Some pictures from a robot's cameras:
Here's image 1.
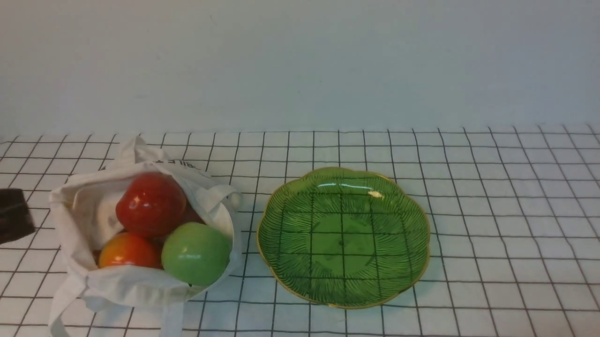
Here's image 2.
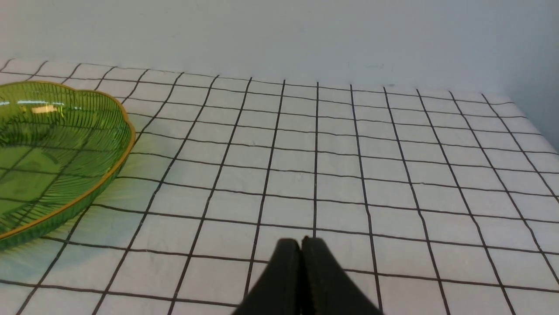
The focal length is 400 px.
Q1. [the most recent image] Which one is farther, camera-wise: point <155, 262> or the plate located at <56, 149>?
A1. the plate located at <56, 149>

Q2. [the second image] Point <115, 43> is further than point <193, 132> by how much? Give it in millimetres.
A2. 102 mm

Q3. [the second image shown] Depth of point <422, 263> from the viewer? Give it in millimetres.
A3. 317 mm

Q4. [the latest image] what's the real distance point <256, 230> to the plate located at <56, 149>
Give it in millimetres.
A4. 229 mm

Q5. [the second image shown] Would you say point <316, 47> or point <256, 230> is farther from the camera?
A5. point <316, 47>

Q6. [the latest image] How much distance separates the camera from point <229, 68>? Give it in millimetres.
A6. 568 mm

